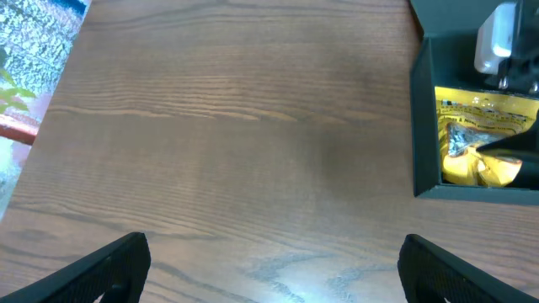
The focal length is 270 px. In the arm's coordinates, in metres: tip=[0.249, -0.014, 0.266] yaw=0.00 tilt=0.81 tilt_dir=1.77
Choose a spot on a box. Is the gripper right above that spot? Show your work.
Box: pixel (451, 19)
Spot straight below the gripper: (315, 247)
Error right in the picture ≈ 0.178 m
Error up in the picture ≈ 0.257 m
Picture right, in the arm's axes = (cos(yaw), sin(yaw)) = (cos(0.00), sin(0.00)) = (1.000, 0.000)
Picture up, in the arm's axes = (-sin(yaw), cos(yaw)) = (0.000, 1.000)
Move = error right × picture right + error up × picture up = 0.178 × (1.000, 0.000) + 0.257 × (0.000, 1.000) = (0.178, 0.257) m
Target = tip + move = (0.249, -0.014) + (0.178, 0.257) = (0.427, 0.243) m
Distance to move = √(0.178² + 0.257²) = 0.313 m
Lined up (within 0.02 m)? 0.313 ≥ 0.02, so no
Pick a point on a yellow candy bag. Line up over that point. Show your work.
Yellow candy bag: pixel (482, 117)
Spot straight below the gripper: (315, 247)
Error right in the picture ≈ 0.204 m
Error up in the picture ≈ 0.146 m
Picture right, in the arm's axes = (cos(yaw), sin(yaw)) = (cos(0.00), sin(0.00)) = (1.000, 0.000)
Picture up, in the arm's axes = (-sin(yaw), cos(yaw)) = (0.000, 1.000)
Move = error right × picture right + error up × picture up = 0.204 × (1.000, 0.000) + 0.146 × (0.000, 1.000) = (0.204, 0.146) m
Target = tip + move = (0.249, -0.014) + (0.204, 0.146) = (0.453, 0.132) m
Distance to move = √(0.204² + 0.146²) = 0.251 m
Lined up before the move (within 0.02 m)? 0.251 ≥ 0.02, so no
